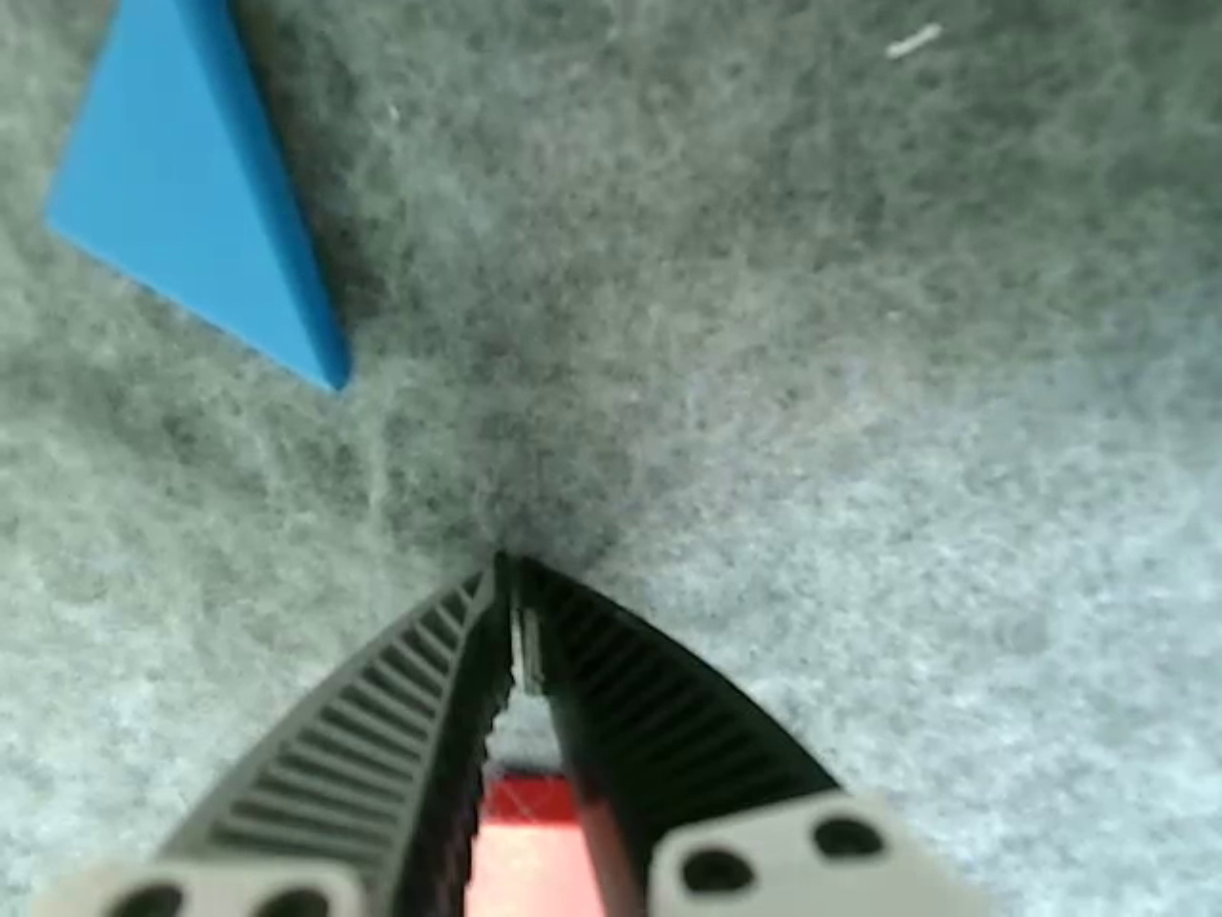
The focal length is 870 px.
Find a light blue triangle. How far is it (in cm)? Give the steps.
Location: (193, 182)
Endpoints: (80, 247), (288, 174)
Apparent size = √((288 - 80)² + (247 - 174)²) = 220 px
Actual size ≈ 2.2 cm
Distance = focal length × actual size / apparent size = 870 × 2.2 / 220 = 8.7 cm
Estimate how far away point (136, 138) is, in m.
0.084
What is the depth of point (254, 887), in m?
0.069
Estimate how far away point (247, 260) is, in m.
0.088
